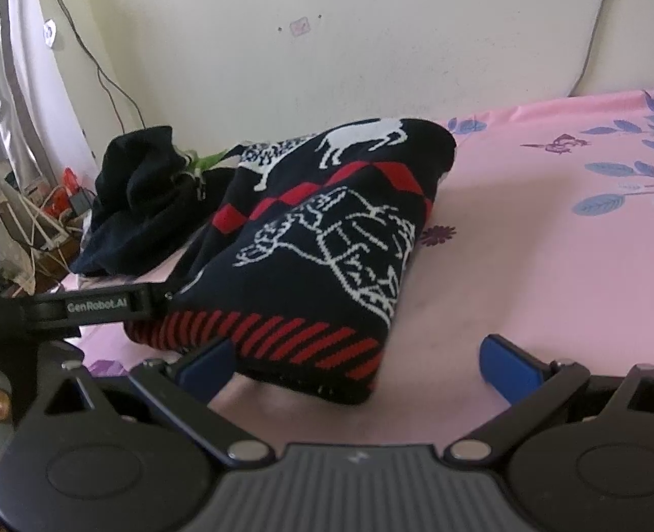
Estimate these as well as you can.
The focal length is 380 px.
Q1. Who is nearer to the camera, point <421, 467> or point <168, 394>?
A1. Point <421, 467>

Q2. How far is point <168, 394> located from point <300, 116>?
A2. 54.8 centimetres

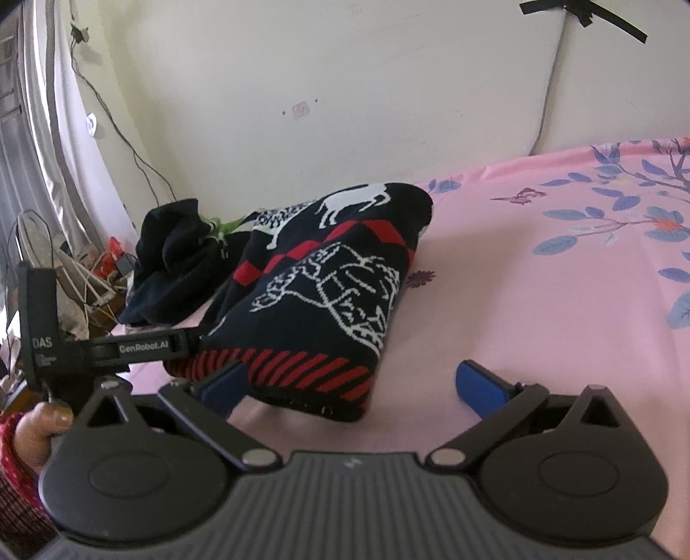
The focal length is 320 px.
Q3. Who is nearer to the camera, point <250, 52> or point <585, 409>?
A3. Point <585, 409>

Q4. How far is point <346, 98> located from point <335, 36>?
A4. 10.9 centimetres

